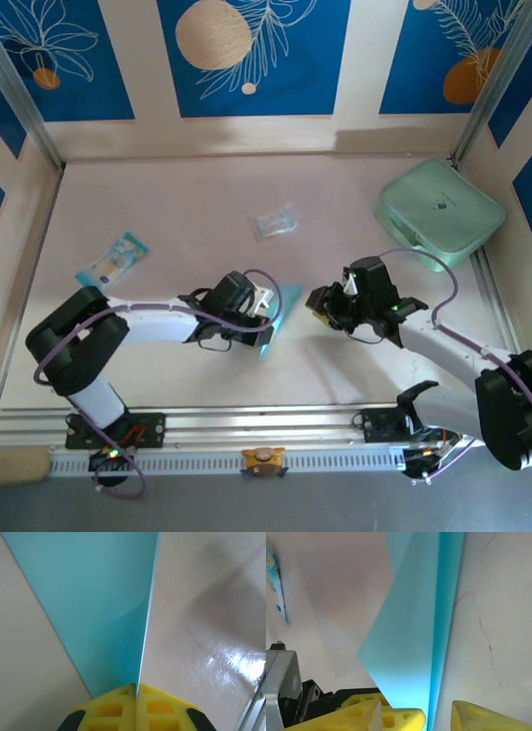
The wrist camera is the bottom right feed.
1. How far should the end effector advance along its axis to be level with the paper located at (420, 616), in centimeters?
Approx. 8.8 centimeters.
